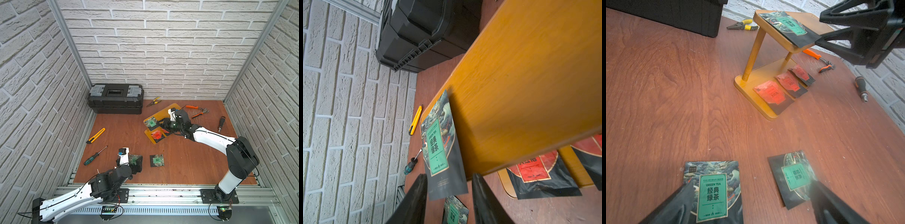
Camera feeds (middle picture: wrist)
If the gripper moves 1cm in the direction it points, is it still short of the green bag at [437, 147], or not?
Yes.
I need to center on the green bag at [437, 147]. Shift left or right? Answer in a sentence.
It's left for the green bag at [437, 147].
